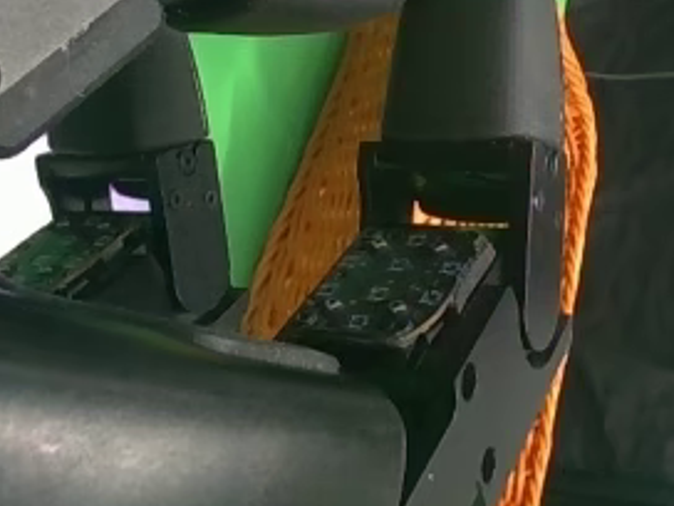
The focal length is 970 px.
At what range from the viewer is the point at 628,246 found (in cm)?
98.5

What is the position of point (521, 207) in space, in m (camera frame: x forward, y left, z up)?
(0.124, -0.024, 0.006)

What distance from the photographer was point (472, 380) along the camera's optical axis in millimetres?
111

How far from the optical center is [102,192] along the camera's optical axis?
0.143 metres

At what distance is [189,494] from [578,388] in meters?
0.891

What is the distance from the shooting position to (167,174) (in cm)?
14.0

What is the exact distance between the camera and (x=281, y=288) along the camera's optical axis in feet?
1.307

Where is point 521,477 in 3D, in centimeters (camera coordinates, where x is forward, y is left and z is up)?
(48.3, -9.3, -11.1)

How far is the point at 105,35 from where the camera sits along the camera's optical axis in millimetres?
89

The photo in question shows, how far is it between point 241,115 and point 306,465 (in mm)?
328

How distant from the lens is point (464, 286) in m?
0.118

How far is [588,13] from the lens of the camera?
1.144 metres

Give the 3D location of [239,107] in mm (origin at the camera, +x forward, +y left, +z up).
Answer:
(395, 39, 59)

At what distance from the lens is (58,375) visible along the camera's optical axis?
0.211ft
